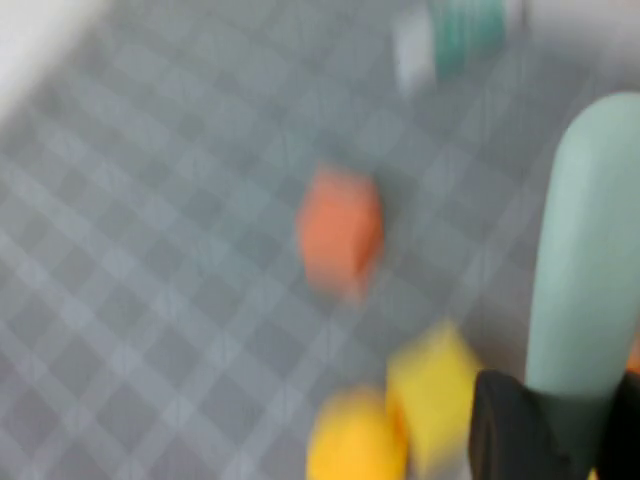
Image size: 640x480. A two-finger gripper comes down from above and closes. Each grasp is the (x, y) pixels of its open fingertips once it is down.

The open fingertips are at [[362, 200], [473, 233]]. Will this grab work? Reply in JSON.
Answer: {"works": false, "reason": "finger_hits_object"}

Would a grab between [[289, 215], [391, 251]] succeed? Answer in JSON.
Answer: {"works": true}

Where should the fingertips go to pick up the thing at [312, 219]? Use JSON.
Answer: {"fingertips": [[294, 210], [395, 232]]}

